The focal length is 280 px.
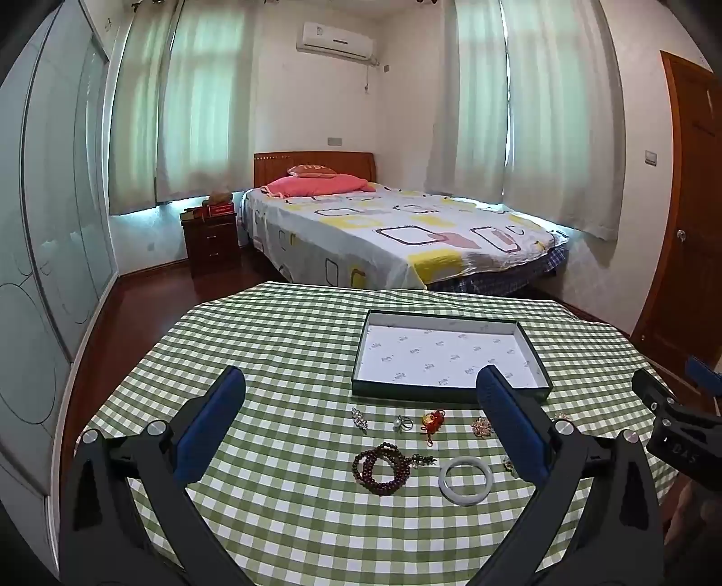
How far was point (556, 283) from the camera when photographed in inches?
64.08

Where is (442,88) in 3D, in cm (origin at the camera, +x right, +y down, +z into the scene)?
(67.4, -168.9, 178.8)

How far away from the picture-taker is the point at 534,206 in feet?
5.127

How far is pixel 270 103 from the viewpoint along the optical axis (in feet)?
6.953

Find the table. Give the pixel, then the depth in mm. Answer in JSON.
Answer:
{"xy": [280, 342], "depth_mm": 520}

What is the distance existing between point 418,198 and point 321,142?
130.2cm

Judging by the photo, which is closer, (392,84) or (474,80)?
(474,80)

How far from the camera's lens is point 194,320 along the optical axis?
56.9 cm

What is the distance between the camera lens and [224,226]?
199.3cm

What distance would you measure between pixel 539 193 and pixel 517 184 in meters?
0.190

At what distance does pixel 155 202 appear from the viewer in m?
1.771

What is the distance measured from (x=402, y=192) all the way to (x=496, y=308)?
1978 millimetres

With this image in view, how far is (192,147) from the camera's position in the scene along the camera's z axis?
5.990 feet

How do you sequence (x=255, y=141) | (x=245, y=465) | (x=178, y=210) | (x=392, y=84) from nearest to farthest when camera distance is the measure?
(x=245, y=465), (x=178, y=210), (x=255, y=141), (x=392, y=84)

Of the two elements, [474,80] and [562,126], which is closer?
[562,126]

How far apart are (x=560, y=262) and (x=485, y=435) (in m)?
1.560

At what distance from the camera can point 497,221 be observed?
1.487m

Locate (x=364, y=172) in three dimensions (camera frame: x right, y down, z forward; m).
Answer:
(0.039, -1.334, 2.946)
